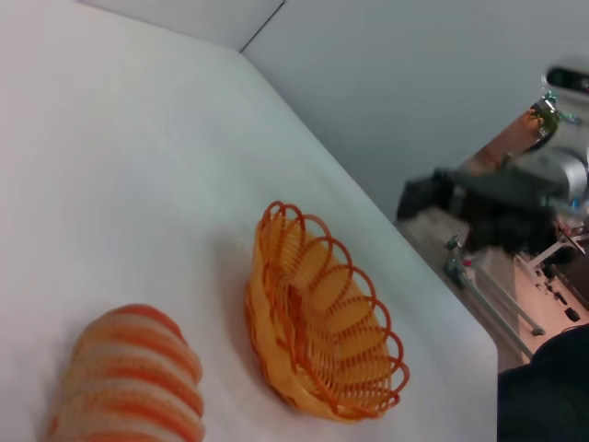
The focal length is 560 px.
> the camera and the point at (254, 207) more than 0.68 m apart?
no
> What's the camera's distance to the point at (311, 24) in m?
0.849 m
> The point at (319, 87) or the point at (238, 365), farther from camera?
the point at (319, 87)
